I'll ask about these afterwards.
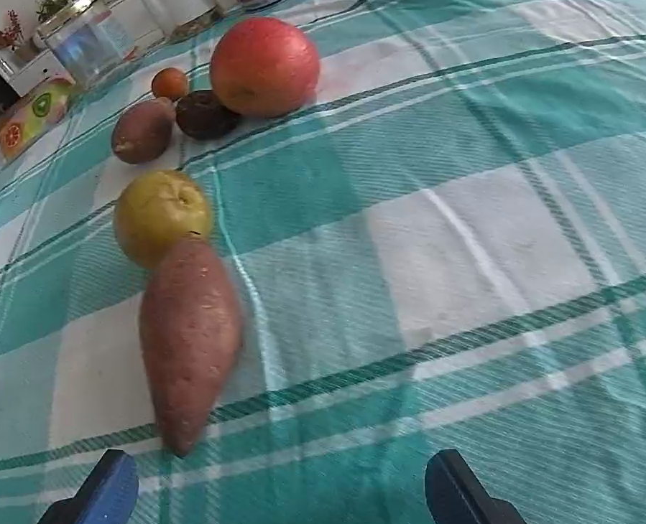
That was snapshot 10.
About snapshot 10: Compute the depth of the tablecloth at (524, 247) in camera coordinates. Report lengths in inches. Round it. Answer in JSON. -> {"estimate_in": 6}
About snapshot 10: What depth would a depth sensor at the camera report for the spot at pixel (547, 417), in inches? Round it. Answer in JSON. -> {"estimate_in": 5}
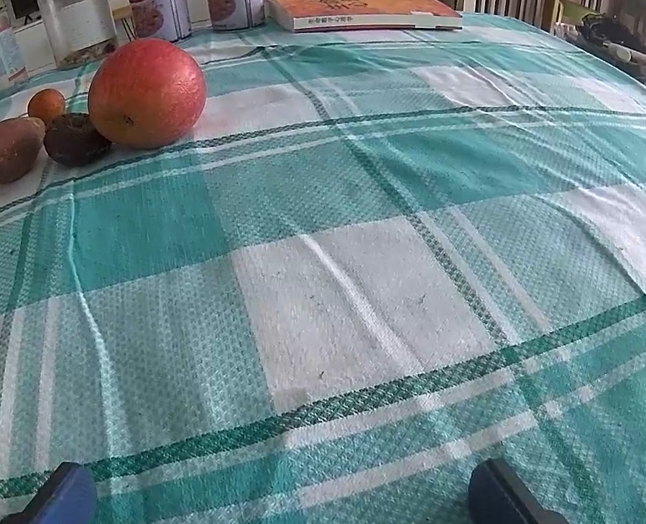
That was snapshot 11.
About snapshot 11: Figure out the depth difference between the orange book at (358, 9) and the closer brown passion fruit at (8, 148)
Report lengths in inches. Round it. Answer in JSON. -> {"estimate_in": 9}
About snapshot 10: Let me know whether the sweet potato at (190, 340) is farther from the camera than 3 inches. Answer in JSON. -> {"estimate": true}
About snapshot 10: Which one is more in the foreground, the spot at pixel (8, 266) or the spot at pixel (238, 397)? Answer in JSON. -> {"estimate": "spot at pixel (238, 397)"}
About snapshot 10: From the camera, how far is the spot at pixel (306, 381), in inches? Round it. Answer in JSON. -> {"estimate_in": 6}
